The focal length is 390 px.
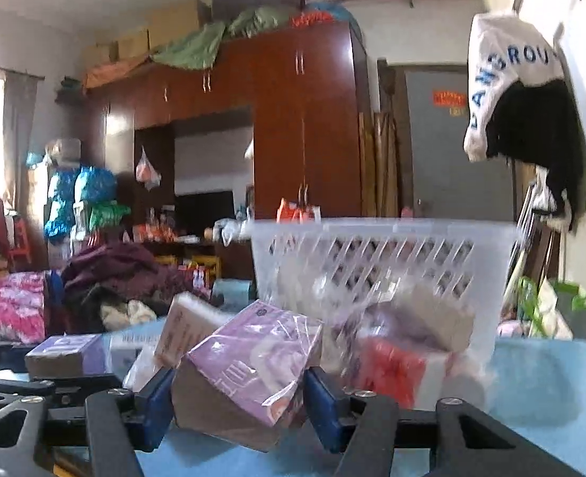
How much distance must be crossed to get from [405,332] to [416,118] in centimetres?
281.4

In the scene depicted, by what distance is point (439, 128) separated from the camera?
8.788 ft

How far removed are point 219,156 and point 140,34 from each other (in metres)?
1.478

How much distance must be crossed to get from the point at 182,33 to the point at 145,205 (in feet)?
5.249

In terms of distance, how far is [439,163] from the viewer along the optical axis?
2696mm

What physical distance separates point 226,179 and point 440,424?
3.467 meters

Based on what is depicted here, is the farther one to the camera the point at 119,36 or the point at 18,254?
the point at 119,36

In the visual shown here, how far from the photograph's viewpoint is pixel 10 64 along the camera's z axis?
9.752ft

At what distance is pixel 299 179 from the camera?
8.949 ft

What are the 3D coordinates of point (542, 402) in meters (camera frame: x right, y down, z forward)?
(0.199, 0.118, 0.243)

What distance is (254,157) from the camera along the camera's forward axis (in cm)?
284.0

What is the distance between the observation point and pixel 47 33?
10.804ft

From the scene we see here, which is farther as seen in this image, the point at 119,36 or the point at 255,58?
the point at 119,36

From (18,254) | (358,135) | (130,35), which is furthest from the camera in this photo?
(130,35)

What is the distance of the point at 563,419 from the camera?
0.693 ft

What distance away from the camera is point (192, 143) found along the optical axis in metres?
3.596

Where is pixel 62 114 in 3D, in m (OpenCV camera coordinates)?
(-2.403, -1.405, 3.587)

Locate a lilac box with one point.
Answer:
[251, 378]
